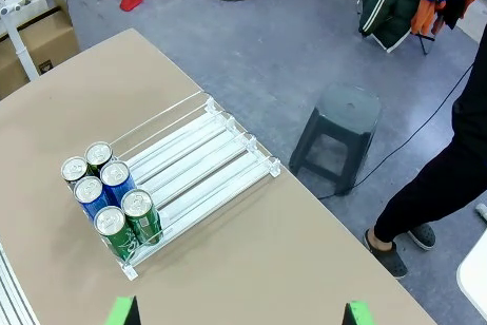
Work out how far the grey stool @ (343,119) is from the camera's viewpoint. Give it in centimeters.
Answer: The camera is 147.5 cm from the grey stool @ (343,119).
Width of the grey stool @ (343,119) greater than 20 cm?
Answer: Yes.
